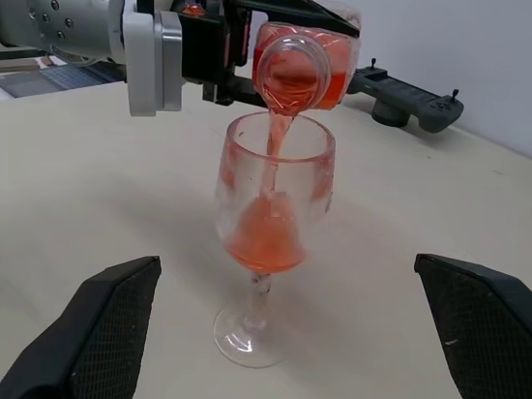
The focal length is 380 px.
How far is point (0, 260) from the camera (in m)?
0.341
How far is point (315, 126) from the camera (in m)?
0.209
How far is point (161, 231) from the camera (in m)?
0.386
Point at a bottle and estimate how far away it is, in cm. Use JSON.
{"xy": [304, 65], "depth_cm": 19.5}
